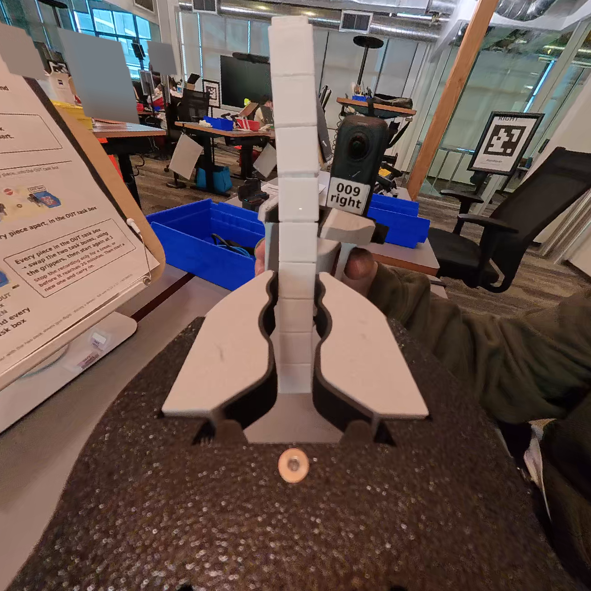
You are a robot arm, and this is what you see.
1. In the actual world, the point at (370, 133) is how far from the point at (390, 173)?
approximately 1323 millimetres
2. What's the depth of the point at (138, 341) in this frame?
approximately 390 millimetres
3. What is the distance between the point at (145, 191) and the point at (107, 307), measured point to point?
approximately 3399 millimetres
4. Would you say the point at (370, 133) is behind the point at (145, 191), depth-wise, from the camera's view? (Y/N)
N
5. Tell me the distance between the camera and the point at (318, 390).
approximately 73 millimetres
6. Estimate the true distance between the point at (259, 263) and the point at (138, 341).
approximately 276 millimetres
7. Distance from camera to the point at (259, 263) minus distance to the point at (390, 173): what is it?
approximately -1098 millimetres
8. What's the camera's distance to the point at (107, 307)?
approximately 293 millimetres
